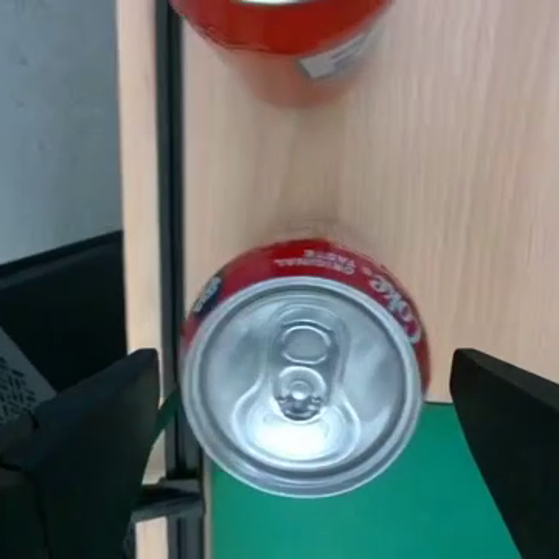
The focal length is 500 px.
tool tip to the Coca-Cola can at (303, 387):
0.4 centimeters.
